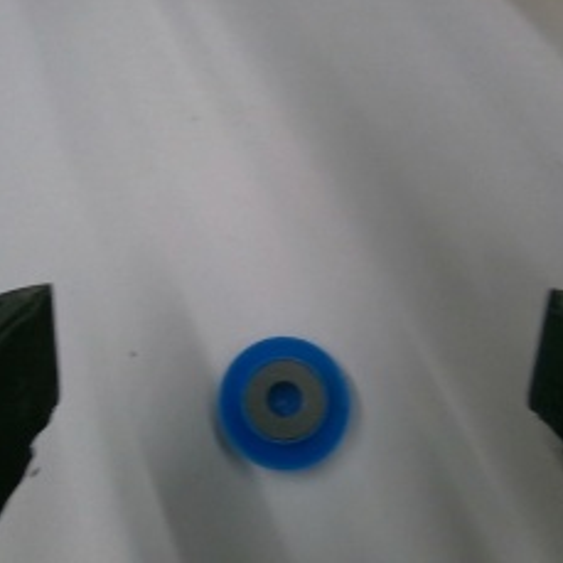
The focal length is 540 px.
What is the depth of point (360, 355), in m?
0.127
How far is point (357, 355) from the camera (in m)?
0.127
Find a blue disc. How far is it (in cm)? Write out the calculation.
Location: (281, 392)
Endpoints: (283, 338), (283, 468)
Span in pixels = 468 − 338 = 130 px
Actual span ≈ 2.8 cm
Depth = focal length × actual span / span in pixels = 540 × 2.8 / 130 = 11.6 cm
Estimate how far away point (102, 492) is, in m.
0.119
